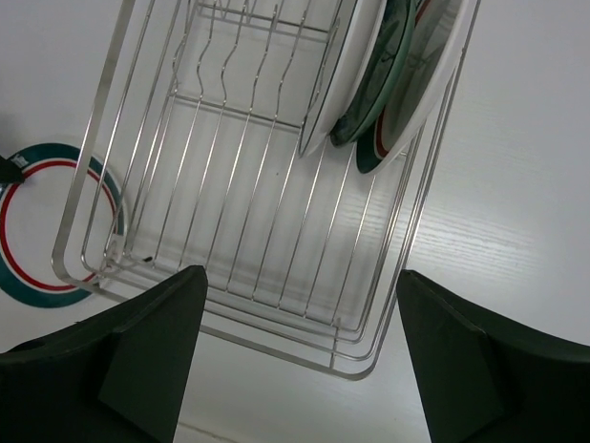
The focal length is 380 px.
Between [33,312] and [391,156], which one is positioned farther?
[33,312]

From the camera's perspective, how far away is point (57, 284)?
0.463 meters

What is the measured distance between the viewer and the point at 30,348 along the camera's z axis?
0.252 feet

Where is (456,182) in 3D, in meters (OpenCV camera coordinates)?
(0.173, -0.041, 0.396)

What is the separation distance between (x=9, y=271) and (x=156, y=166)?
232 mm

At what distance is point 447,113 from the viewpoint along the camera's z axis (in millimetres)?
400

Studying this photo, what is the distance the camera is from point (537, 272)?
38.1cm

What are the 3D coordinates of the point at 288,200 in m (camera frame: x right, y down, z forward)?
(-0.007, -0.024, 0.426)

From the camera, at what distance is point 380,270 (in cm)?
40.5

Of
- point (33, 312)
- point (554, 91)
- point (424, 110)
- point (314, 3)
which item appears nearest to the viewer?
point (424, 110)

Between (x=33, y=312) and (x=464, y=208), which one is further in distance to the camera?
(x=33, y=312)

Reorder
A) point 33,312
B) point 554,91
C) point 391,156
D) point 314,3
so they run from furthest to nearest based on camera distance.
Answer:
point 33,312
point 314,3
point 554,91
point 391,156

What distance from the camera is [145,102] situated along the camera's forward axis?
45.7 centimetres

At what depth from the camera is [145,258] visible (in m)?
0.450

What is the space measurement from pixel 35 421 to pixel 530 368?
3.14 inches

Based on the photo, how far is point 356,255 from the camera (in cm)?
41.2

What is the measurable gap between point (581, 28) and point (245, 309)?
0.469 m

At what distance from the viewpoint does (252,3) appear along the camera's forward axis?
1.444 feet

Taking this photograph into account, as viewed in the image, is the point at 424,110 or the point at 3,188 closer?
the point at 424,110

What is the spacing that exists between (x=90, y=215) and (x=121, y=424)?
1.418 ft

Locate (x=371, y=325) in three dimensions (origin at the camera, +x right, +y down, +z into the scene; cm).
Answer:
(8.4, 11.3, 40.6)

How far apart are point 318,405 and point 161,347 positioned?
358 mm

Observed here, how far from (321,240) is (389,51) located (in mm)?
208
